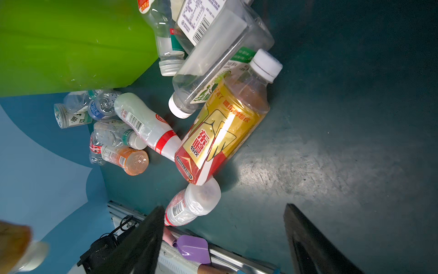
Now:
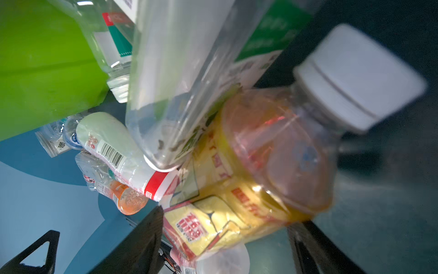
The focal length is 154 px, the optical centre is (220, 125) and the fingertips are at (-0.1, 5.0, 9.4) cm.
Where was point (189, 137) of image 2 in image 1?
[201, 89]
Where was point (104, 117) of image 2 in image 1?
[132, 96]
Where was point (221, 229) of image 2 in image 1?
[217, 131]
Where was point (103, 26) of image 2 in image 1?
[166, 34]
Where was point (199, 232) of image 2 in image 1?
[204, 142]
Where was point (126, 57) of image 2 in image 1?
[176, 51]
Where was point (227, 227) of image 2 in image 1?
[220, 127]
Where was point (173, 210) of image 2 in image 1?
[191, 136]
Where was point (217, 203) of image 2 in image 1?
[217, 114]
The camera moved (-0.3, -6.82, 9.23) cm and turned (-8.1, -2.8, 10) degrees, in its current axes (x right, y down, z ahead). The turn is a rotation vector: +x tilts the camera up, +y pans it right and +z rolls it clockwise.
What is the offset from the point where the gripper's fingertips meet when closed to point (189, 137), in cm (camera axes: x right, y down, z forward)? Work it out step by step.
Same point in image 1: (201, 89)
Lens distortion: small, but non-square pixels can throw off triangulation
Depth by eye ~ 7.9 cm
Right of the camera = (x - centre x) * depth / focal length = (189 - 220) * 7.9 / 154 = -1.6 cm
Down from the camera = (y - centre y) * depth / focal length = (137 - 125) * 7.9 / 154 = 0.6 cm
Offset = (right, down, depth) - fingertips = (-1.6, 0.6, 7.9) - (-0.1, 5.0, 9.4) = (-1.5, -4.4, -1.5) cm
Is that point where the fingertips would close? no
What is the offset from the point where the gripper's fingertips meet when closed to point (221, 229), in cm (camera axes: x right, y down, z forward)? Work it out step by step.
Same point in image 1: (217, 131)
Lens distortion: small
With the camera's turn undone = (217, 131) rotated by (8.1, 2.8, -10) degrees = (224, 109)
Shift in y = 109 - 229 = -120 px
Pixels from centre = 109 - 125 = -16 px
Depth = (focal length * move down - pixels from centre * move ahead) / shift = (154 * (-6.82) - (-16) * 9.23) / (-120) = (-1050.28 - (-147.68)) / (-120) = -902.6 / (-120) = 7.5 cm
Right of the camera ~ 0.0 cm
Down from the camera ~ 4.8 cm
Offset = (right, down, depth) - fingertips = (0.0, 4.8, 7.5) - (-0.1, 5.0, 9.4) = (0.1, -0.2, -1.9) cm
Is that point where the fingertips would close? maybe
